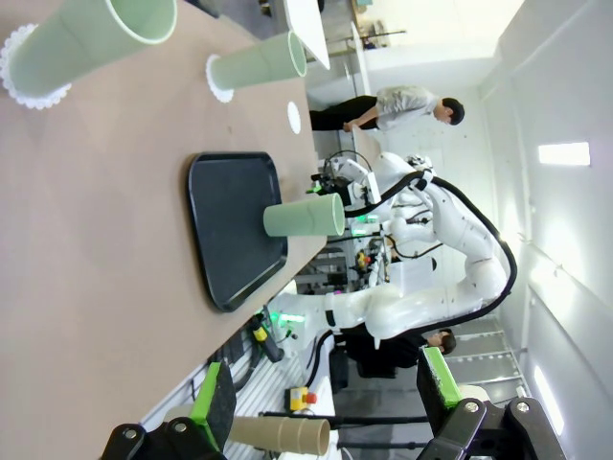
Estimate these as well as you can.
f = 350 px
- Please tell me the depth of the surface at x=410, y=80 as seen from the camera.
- 3.92 m.
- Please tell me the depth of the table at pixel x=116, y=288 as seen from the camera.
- 0.36 m.
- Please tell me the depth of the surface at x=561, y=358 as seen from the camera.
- 2.68 m.
